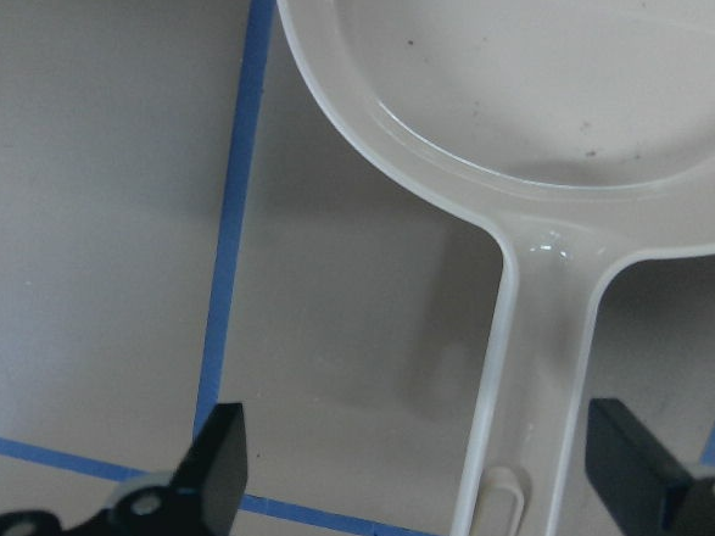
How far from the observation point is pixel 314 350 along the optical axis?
26.3cm

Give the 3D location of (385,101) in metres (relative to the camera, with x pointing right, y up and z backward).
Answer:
(0.011, 0.067, -0.228)

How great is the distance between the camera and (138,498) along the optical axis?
0.097 metres

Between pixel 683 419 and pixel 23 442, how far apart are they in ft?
1.048

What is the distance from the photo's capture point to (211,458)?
0.378 feet

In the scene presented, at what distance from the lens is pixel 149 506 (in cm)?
9.6

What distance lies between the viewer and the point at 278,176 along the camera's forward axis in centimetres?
24.5

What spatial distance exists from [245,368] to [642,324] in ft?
0.592

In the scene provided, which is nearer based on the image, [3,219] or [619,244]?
[619,244]

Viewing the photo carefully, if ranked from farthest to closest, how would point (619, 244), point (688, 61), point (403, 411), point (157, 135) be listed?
point (403, 411), point (157, 135), point (688, 61), point (619, 244)

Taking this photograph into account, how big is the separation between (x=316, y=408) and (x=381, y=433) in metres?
0.033

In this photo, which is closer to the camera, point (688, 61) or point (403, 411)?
point (688, 61)

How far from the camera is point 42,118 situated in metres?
0.248

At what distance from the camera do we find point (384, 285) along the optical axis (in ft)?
0.829

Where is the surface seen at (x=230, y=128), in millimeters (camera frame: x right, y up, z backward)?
(-53, 59, -242)

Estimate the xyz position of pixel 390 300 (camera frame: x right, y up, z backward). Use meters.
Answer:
(0.015, -0.014, -0.254)

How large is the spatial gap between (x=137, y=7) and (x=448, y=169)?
0.143 metres

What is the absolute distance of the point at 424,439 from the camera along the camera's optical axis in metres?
0.270

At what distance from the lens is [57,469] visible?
0.292 m

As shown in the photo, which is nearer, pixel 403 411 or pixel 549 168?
pixel 549 168

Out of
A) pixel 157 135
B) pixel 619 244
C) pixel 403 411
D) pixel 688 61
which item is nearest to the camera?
pixel 619 244

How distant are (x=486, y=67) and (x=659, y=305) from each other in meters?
0.126

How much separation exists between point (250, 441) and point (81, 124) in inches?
6.43
